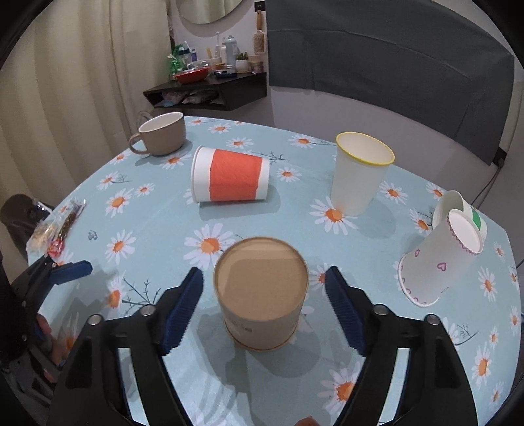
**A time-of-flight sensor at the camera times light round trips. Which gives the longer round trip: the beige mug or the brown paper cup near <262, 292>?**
the beige mug

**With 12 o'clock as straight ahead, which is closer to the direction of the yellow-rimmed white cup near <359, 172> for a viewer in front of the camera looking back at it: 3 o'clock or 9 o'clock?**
9 o'clock

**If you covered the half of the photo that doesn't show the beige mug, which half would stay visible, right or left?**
left

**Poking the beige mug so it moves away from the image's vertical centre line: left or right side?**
right

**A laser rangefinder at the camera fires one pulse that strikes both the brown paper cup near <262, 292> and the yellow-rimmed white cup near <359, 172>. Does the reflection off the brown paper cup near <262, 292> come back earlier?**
yes

